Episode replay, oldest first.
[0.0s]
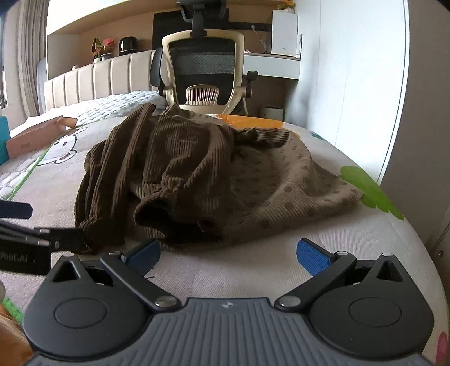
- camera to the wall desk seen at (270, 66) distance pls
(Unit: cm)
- It's about 138.8 centimeters away.
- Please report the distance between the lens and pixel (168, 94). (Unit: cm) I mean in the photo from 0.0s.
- Roughly 114.7 centimeters from the viewpoint.
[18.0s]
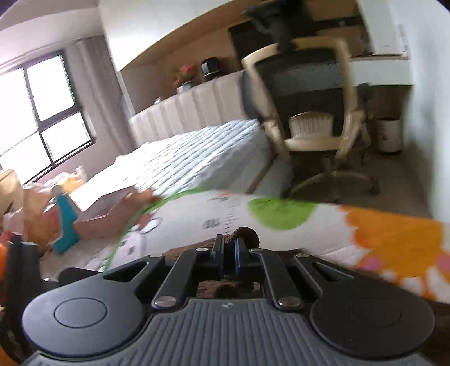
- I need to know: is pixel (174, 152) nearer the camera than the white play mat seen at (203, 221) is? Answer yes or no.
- no
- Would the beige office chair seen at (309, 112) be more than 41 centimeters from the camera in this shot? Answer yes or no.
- yes
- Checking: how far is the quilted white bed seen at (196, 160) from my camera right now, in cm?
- It's about 85.8 centimeters away.
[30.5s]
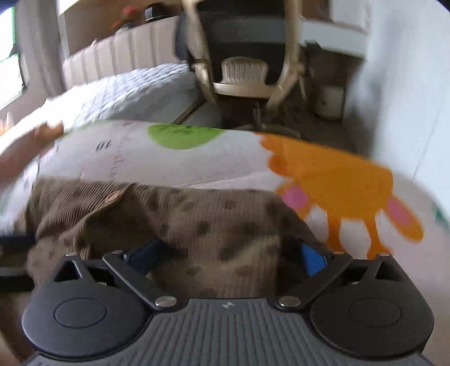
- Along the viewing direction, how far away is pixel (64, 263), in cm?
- I'd estimate 6.1 centimeters.
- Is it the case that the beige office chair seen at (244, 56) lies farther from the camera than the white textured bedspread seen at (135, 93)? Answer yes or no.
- yes
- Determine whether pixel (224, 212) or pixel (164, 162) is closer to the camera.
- Pixel (224, 212) is closer to the camera.
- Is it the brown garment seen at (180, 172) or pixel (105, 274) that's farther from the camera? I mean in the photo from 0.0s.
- the brown garment seen at (180, 172)
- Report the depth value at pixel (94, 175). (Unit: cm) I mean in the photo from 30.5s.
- That's 22.8 centimeters.
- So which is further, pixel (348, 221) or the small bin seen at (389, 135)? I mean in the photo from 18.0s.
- It would be the small bin seen at (389, 135).
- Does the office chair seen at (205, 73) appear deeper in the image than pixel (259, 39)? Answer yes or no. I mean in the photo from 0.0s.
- no
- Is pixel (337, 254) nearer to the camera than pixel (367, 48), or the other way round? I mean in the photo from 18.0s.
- Closer: pixel (337, 254)
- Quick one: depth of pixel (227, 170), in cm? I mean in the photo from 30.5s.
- Looks like 21.3 centimeters.
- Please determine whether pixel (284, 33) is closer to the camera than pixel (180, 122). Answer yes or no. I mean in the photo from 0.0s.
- no
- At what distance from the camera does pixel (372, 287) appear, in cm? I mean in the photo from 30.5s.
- Close to 5.3 centimeters.
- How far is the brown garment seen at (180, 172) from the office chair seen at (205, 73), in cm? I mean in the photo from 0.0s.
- It comes to 107.9 centimeters.
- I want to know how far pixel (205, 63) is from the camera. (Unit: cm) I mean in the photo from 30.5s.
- Depth: 83.0 centimeters.
